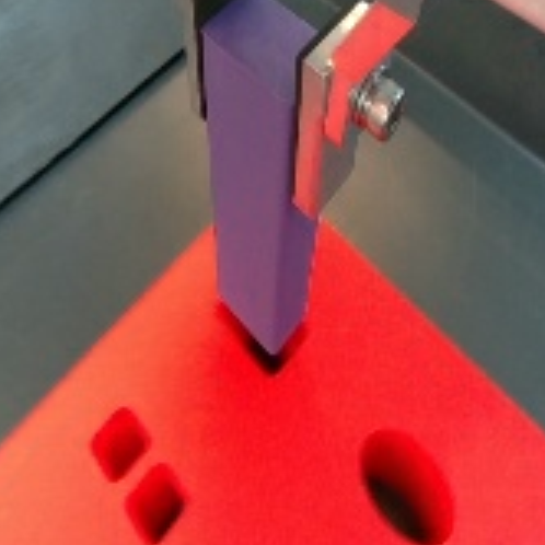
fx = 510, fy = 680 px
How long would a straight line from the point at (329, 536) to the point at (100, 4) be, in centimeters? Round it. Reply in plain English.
The distance is about 29 cm.
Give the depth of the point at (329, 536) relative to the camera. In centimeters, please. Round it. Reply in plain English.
The depth is 19 cm.
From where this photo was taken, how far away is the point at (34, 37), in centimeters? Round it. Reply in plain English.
It's roughly 32 cm from the lens.
